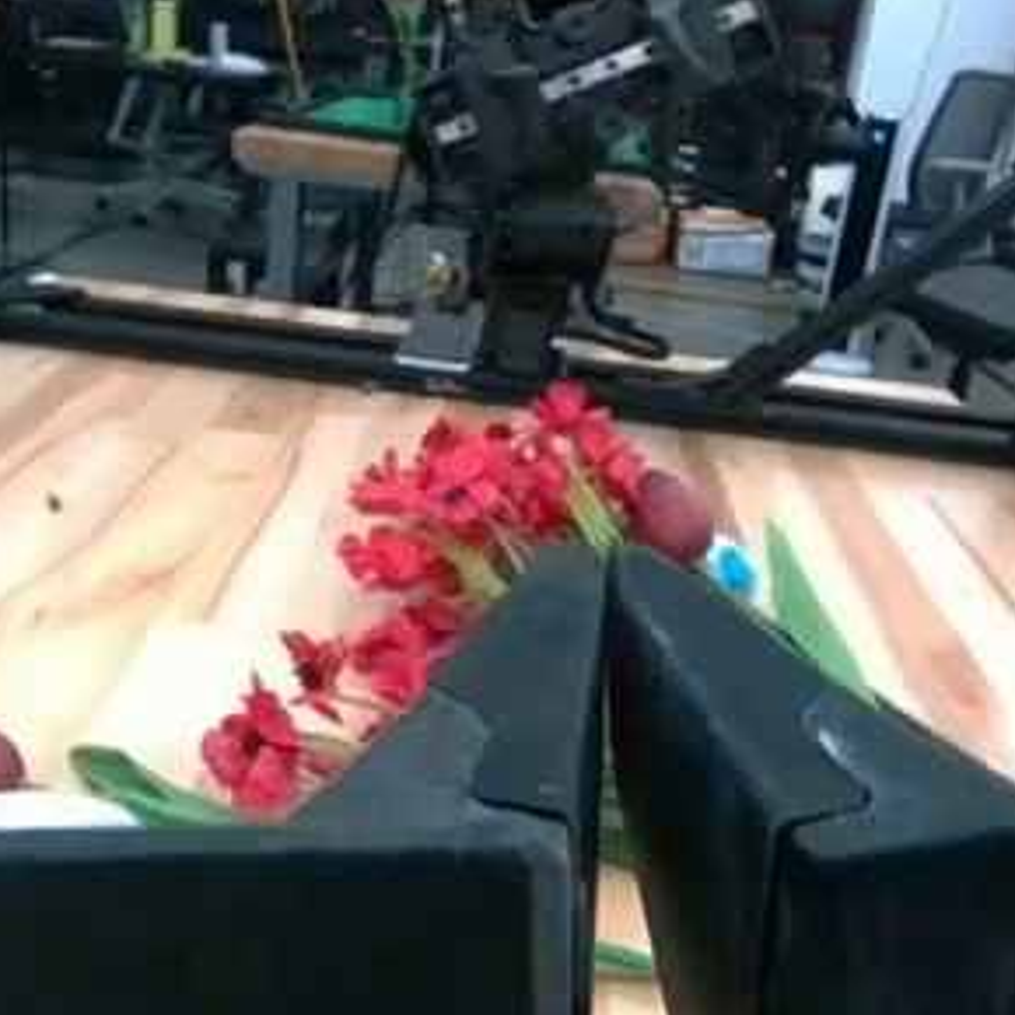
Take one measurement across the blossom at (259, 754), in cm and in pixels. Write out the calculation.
True size ≈ 2.6 cm
Endpoints: (230, 789), (289, 719)
Size in the image = √((289 - 230)² + (789 - 719)²) = 92 px
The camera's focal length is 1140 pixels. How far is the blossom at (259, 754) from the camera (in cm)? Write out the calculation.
Distance from the camera = focal length × true size / size in the image = 1140 × 2.6 / 92 = 32.2 cm
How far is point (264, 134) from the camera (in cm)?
207.5
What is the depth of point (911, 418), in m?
0.818
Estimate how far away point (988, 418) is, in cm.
81.9
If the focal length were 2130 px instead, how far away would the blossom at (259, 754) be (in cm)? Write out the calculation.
Distance from the camera = focal length × true size / size in the image = 2130 × 2.6 / 92 = 60.2 cm
